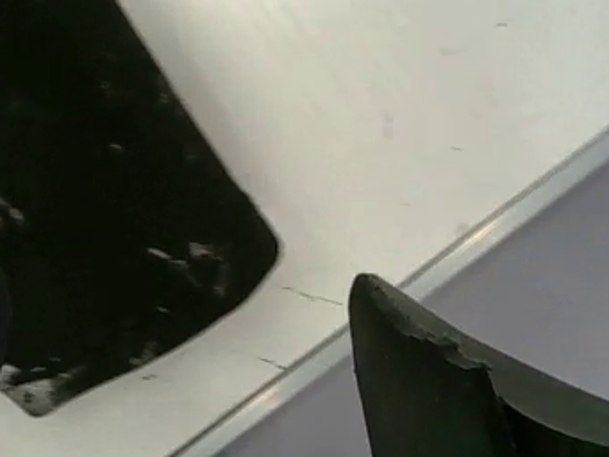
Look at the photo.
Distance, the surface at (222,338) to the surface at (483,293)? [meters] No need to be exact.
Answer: Estimated: 0.10 m.
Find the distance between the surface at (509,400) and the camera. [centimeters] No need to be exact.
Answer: 9 cm.
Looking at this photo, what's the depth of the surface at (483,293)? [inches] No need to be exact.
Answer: The camera is 11 in from the surface at (483,293).
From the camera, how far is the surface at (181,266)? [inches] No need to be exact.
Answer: It's roughly 8 in from the lens.
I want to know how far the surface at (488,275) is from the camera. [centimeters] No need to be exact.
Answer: About 28 cm.
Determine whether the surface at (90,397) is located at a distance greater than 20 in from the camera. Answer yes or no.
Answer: No
